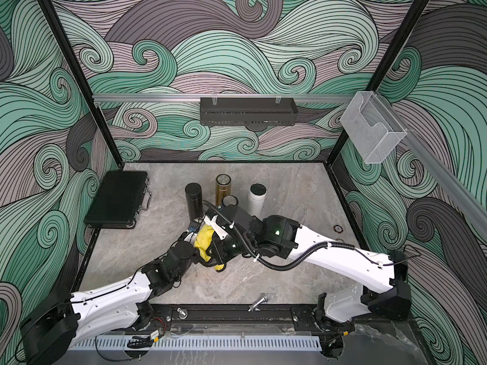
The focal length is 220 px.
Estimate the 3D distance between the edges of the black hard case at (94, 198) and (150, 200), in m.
0.25
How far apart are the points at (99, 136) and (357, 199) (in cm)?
128.0
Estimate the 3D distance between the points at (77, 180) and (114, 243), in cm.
30.2
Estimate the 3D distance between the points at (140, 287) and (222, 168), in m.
0.78
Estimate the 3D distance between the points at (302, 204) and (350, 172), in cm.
30.5
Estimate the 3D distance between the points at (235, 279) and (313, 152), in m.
0.82
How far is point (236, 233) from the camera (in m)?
0.47
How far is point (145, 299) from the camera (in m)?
0.57
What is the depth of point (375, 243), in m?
0.94
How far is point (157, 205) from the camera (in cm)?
105.6
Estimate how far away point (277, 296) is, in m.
0.80
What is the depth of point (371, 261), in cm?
41.4
